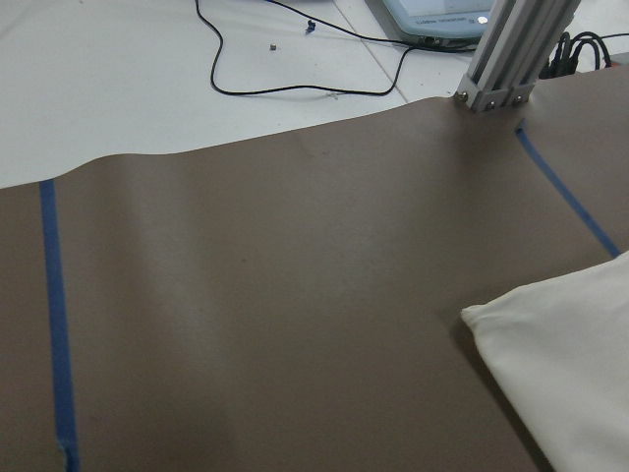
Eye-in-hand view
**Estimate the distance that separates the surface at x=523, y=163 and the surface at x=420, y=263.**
15.3 centimetres

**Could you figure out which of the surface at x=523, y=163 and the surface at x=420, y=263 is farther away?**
The surface at x=523, y=163

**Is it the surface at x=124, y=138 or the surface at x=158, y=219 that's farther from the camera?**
The surface at x=124, y=138

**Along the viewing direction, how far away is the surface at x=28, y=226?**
32.0 centimetres

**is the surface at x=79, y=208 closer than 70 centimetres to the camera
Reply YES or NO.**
YES

